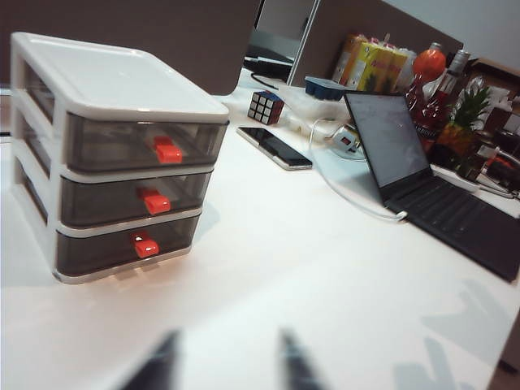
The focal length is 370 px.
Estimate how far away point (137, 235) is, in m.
0.330
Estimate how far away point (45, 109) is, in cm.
29.6
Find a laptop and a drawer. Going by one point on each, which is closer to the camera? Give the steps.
Laptop: at (484, 233), depth ≈ 65.3 cm
Drawer: at (100, 145), depth ≈ 25.9 cm
Depths: 25.9 < 65.3
Closer to the camera: drawer
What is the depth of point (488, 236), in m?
0.649
